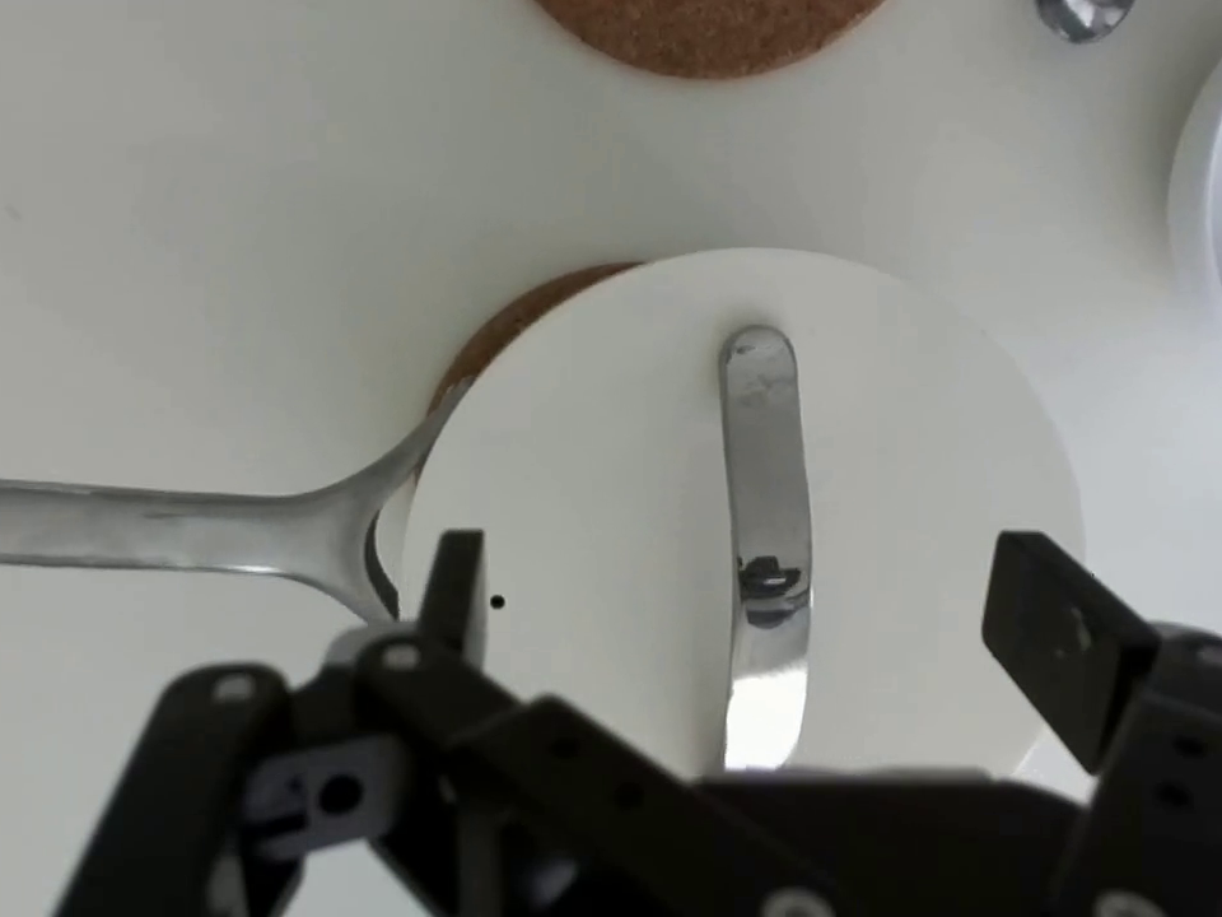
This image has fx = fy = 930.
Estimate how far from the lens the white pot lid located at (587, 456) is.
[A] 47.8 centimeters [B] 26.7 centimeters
B
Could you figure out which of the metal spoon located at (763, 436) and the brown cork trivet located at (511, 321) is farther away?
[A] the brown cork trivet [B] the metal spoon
A
